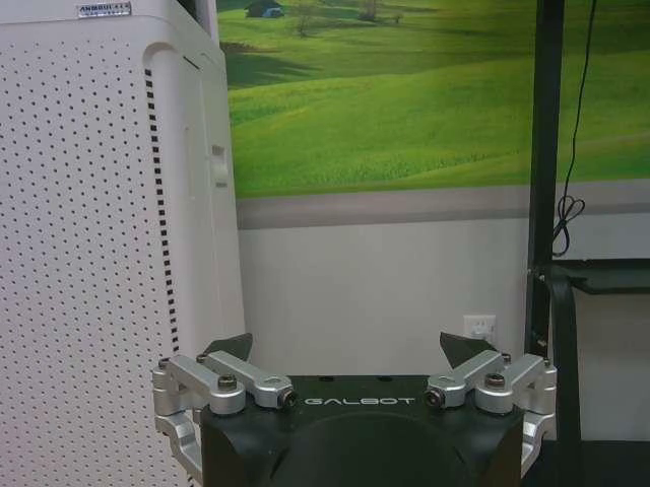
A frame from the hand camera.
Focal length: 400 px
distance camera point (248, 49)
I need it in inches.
Approximately 39.3 in.
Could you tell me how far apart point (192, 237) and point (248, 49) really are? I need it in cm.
About 64.1 cm, straight-line.
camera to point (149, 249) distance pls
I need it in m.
Its depth is about 0.546 m.
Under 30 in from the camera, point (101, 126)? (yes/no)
Yes
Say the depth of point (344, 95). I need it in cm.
Estimated at 100.0 cm.
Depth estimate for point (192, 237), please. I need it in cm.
58.0 cm.
